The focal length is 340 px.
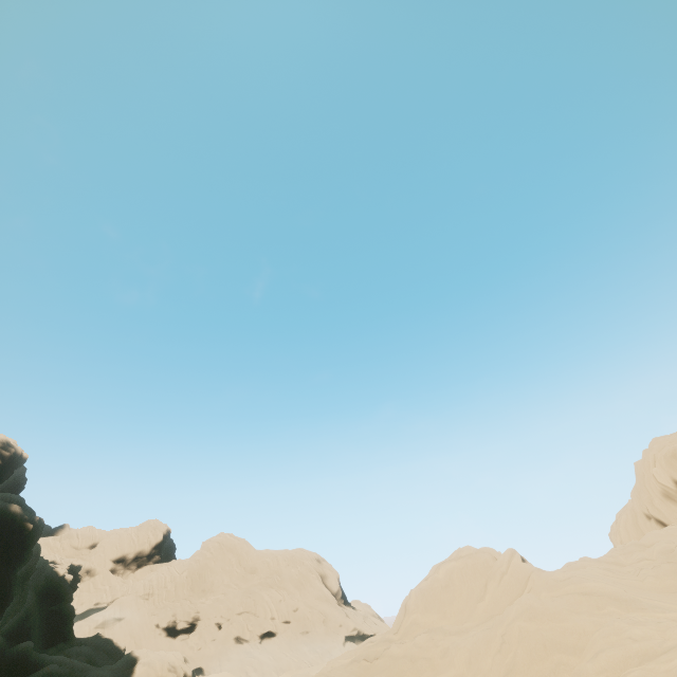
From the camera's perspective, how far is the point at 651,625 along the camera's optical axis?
443 inches

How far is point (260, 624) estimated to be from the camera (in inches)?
2367

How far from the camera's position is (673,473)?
23.6 metres

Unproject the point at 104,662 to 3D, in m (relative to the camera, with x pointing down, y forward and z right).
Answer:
(35.38, 36.94, -25.57)

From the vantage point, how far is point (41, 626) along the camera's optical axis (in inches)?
1553

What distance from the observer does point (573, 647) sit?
1216 centimetres

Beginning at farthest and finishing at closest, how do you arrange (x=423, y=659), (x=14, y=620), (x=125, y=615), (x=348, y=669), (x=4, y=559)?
(x=125, y=615) > (x=14, y=620) > (x=4, y=559) > (x=348, y=669) > (x=423, y=659)

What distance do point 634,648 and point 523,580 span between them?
774 cm

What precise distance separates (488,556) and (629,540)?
58.3 ft

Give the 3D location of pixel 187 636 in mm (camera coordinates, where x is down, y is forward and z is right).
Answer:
(54678, 62156, -27679)

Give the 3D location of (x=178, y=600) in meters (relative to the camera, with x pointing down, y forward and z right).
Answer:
(52.59, 68.00, -32.19)

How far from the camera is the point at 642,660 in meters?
9.89

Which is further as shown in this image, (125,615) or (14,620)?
(125,615)

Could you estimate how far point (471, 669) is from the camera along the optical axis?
15.0 metres

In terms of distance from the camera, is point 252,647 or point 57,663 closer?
point 57,663

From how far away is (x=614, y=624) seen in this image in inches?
463

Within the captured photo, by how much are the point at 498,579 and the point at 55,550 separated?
104 meters

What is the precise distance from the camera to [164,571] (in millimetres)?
75938

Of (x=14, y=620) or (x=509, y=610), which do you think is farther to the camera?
(x=14, y=620)

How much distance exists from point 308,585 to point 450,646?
6328cm

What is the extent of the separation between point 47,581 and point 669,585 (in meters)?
61.3

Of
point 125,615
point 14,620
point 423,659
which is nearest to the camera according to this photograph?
point 423,659

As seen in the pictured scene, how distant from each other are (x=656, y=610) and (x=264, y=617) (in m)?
68.4
